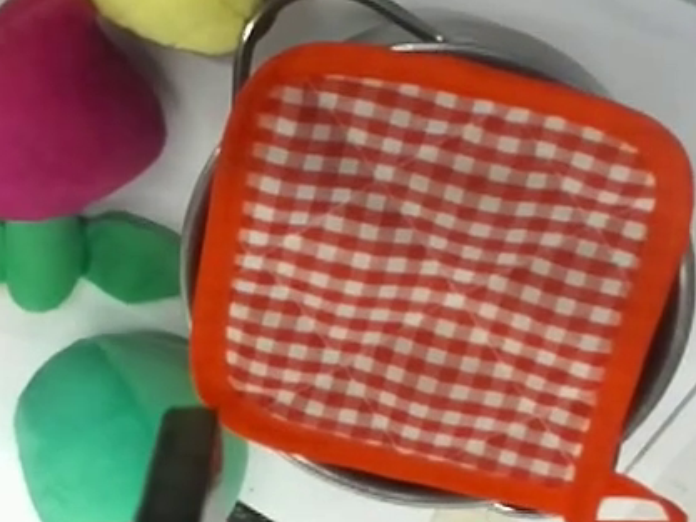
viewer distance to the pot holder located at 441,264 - 29.1cm
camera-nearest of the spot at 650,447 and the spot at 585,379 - The spot at 585,379
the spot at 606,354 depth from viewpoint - 28.8cm
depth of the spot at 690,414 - 35.6cm
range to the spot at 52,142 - 29.9cm
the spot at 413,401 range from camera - 30.1cm
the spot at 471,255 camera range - 28.7cm
